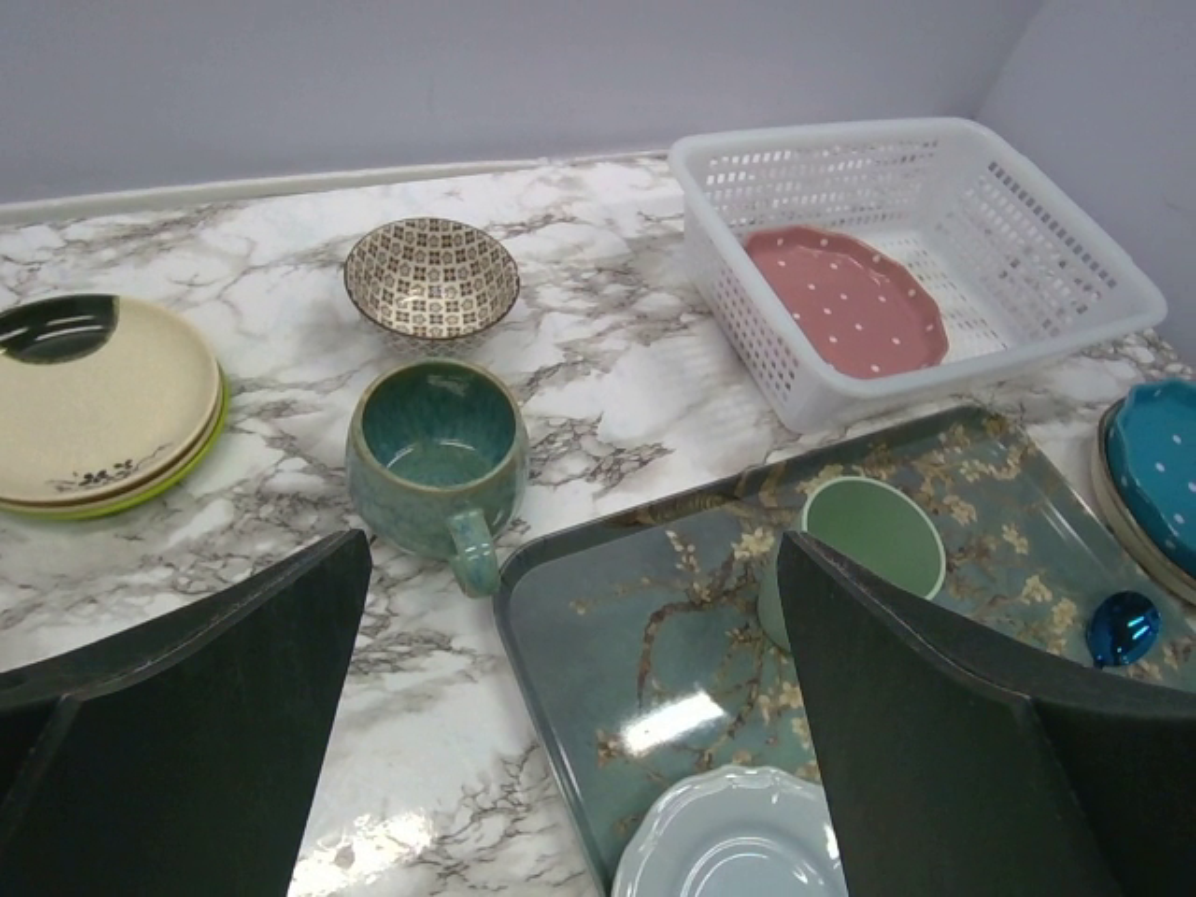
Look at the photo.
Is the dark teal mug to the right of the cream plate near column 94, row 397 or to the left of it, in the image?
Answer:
Right.
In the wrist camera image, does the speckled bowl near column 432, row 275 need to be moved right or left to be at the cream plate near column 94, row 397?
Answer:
Left.
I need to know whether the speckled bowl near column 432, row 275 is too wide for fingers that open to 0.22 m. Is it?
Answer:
No.
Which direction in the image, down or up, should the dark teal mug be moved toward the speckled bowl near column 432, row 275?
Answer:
Up.
